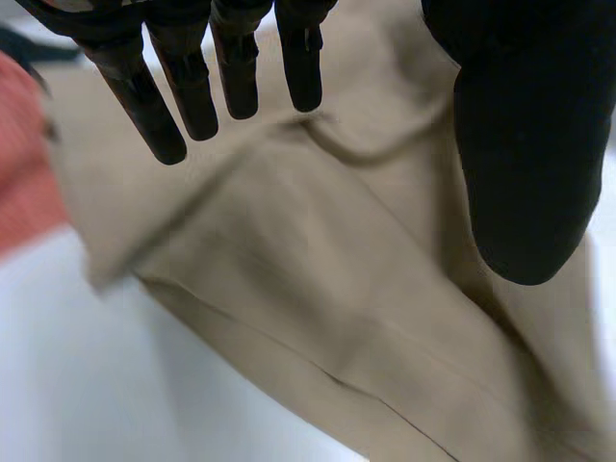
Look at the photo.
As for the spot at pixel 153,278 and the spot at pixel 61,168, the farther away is the spot at pixel 61,168.
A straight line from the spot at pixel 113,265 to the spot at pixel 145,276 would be 1.0 inches long.
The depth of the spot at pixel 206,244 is 11.3 inches.
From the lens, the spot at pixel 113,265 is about 10.5 inches away.
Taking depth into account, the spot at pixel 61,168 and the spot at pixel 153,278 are 5.2 inches apart.
